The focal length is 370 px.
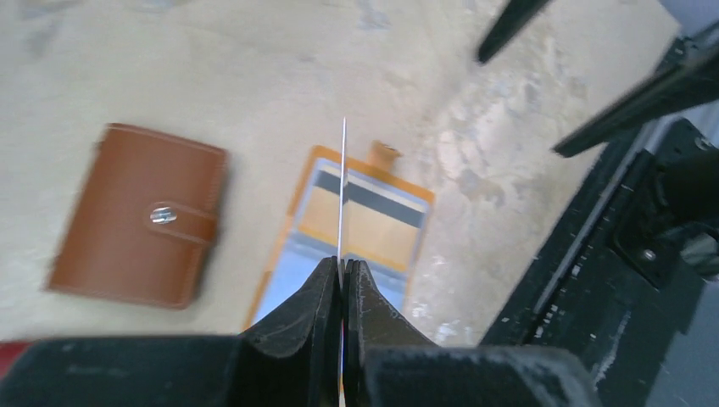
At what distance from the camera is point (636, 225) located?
346 millimetres

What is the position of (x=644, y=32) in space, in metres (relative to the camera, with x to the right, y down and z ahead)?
(0.342, -0.210, 0.441)

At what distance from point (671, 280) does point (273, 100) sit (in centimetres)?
39.8

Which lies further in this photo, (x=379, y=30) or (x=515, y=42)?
(x=515, y=42)

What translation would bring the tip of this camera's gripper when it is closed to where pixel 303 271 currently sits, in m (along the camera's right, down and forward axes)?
(-0.033, 0.020, 0.098)

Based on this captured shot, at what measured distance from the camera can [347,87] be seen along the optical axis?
30.1 cm

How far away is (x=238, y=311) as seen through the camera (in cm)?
23.8

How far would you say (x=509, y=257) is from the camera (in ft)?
1.01

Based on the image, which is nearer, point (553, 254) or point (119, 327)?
point (119, 327)

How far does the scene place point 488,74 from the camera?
0.35 m

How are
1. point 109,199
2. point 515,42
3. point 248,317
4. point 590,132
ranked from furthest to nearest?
point 515,42 > point 248,317 > point 109,199 > point 590,132

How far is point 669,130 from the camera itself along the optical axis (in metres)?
0.40

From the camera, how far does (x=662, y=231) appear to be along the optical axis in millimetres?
350

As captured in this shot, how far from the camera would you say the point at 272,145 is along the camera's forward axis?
271mm

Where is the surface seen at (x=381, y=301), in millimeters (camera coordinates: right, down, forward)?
(5, 25, 96)

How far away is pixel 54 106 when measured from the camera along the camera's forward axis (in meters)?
0.23

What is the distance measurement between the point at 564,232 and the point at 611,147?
122mm

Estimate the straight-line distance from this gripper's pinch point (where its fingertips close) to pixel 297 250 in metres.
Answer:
0.11

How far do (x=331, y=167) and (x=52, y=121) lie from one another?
0.601 ft

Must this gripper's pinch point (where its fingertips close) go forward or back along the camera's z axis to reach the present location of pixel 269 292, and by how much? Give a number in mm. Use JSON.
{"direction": "forward", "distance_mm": 90}

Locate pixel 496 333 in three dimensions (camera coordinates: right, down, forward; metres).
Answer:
(0.105, 0.102, 0.290)

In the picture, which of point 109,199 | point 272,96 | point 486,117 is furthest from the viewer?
point 486,117

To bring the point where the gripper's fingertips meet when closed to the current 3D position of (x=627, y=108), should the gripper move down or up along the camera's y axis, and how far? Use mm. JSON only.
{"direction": "up", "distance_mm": 62}

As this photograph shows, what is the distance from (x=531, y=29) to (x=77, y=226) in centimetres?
43.2

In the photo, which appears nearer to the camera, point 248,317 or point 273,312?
point 273,312

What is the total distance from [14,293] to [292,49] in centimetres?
24.3

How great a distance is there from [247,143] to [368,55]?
132mm
